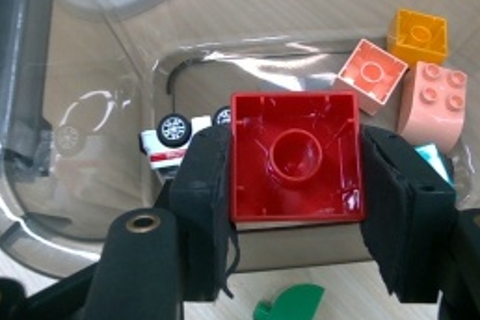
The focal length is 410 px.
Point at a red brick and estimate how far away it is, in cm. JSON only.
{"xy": [276, 186], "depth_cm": 9.6}
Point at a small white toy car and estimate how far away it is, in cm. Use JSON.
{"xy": [170, 138], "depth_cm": 20.1}
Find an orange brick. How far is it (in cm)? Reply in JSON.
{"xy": [421, 36], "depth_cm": 25.6}
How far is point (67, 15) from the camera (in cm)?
16.3
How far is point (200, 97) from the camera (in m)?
0.258
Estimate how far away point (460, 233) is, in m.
0.066
